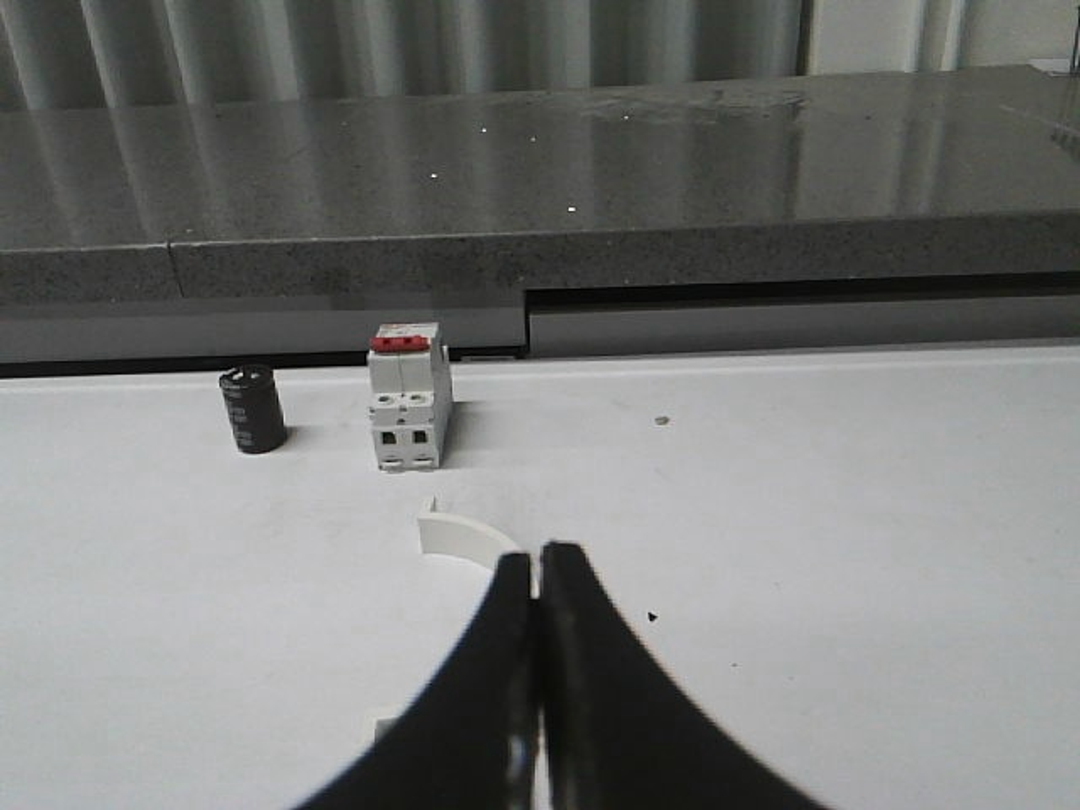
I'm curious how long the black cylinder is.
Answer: approx. 5.3 cm
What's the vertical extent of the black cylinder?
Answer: approx. 5.0 cm
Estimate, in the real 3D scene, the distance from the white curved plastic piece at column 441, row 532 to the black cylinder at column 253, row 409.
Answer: approx. 15.5 cm
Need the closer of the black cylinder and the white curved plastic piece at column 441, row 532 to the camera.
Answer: the white curved plastic piece
